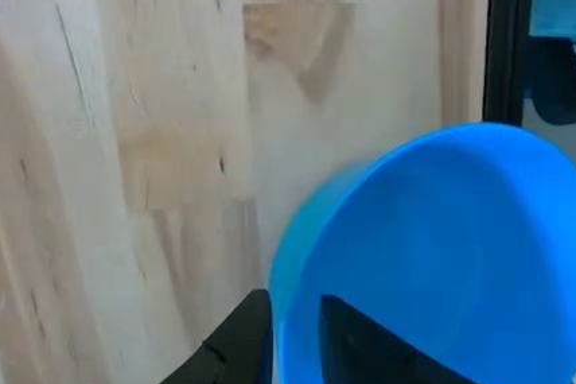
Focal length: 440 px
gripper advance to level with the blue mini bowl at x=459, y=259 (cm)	6.4
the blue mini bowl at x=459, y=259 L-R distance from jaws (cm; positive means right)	6.9
